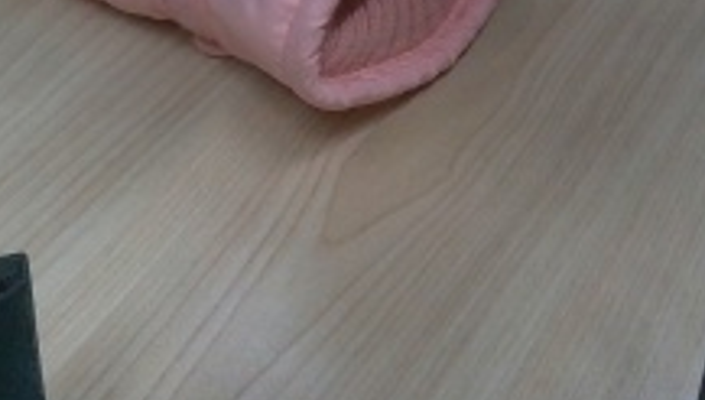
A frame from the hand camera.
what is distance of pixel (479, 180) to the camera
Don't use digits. sixteen centimetres
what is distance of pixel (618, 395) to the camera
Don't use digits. thirteen centimetres
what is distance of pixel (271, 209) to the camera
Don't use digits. sixteen centimetres
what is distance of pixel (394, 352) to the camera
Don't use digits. fourteen centimetres
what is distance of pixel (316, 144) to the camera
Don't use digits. seventeen centimetres
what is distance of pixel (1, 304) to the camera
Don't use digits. eight centimetres
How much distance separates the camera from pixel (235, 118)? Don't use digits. eighteen centimetres
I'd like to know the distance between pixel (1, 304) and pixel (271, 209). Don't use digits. nine centimetres
